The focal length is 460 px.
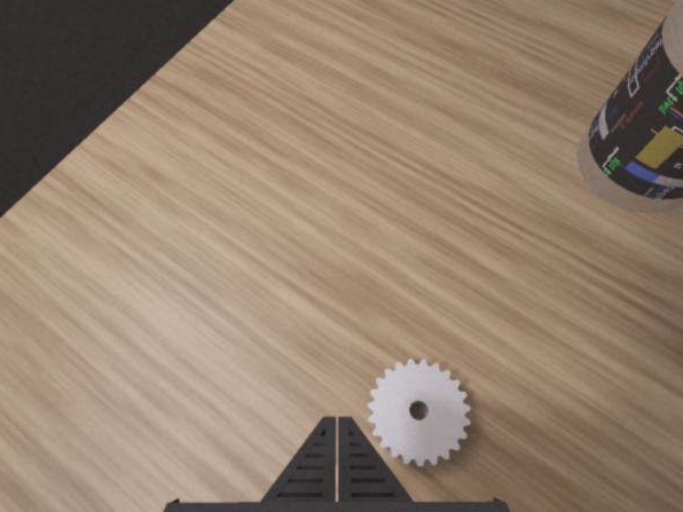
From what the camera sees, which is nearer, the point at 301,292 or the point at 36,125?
the point at 301,292

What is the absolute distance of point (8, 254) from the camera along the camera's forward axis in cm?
25.4

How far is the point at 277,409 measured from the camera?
0.706 feet

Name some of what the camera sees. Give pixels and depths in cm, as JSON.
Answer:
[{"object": "gear", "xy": [437, 411], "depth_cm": 20.0}]

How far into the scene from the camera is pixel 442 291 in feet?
0.76

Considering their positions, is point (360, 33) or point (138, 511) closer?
point (138, 511)

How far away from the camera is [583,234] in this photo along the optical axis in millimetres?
241

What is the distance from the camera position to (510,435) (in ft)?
0.67

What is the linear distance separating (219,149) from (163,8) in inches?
16.70

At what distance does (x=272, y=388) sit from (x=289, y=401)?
0.01 metres

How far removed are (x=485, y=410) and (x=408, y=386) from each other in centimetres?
3.9

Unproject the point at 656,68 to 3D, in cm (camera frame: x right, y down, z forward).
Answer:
(12.9, -7.7, 18.8)

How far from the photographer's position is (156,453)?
0.21 meters

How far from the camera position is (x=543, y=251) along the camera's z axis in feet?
0.78

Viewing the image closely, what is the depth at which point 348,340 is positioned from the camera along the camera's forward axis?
0.741 ft

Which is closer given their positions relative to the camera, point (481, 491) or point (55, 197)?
point (481, 491)

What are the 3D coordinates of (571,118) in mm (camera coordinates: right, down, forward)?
(135, -81, 269)

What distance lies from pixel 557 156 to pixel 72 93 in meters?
0.54
